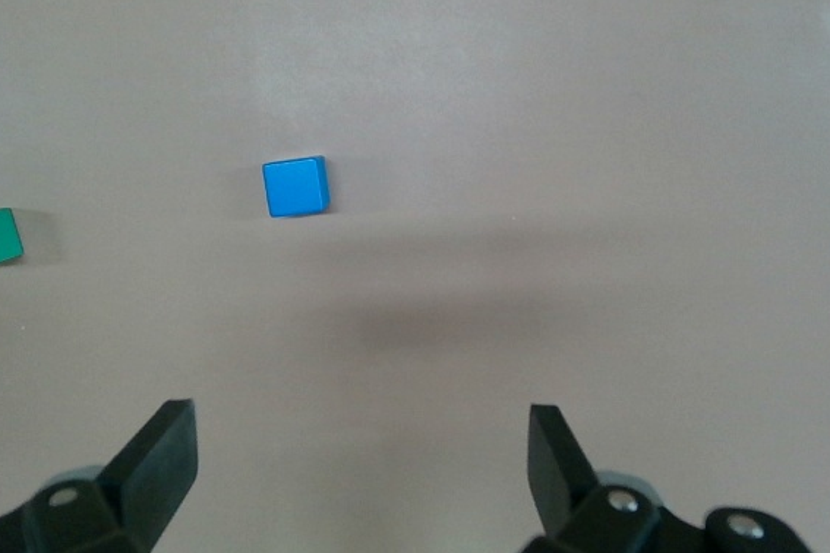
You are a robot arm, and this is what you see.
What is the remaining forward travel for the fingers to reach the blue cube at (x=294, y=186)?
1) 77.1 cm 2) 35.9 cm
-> 2
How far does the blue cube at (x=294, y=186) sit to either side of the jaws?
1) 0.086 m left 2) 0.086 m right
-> 1
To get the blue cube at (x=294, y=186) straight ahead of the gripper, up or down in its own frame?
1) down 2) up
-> 2
